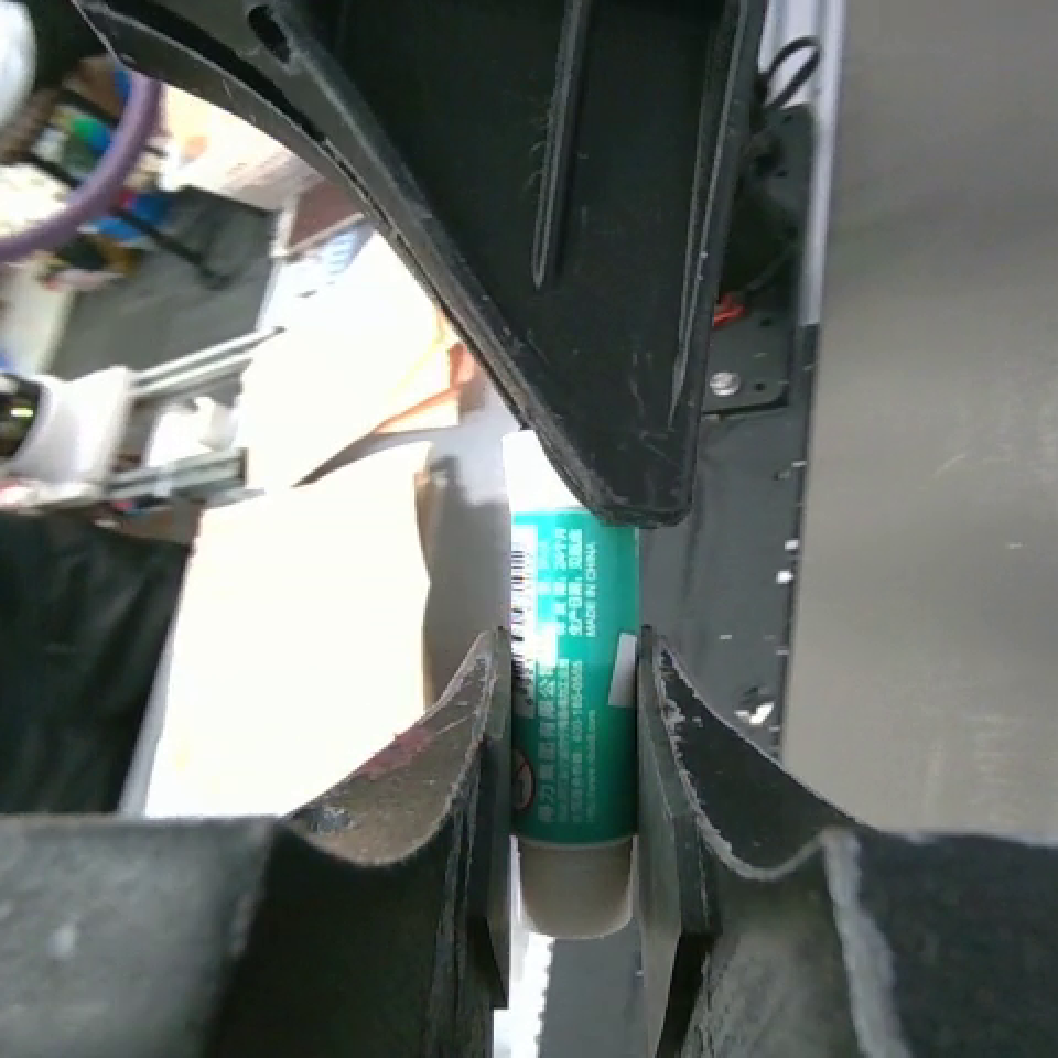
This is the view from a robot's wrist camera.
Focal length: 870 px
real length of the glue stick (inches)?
2.5

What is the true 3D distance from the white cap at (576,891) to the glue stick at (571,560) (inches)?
1.9

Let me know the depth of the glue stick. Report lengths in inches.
4.8

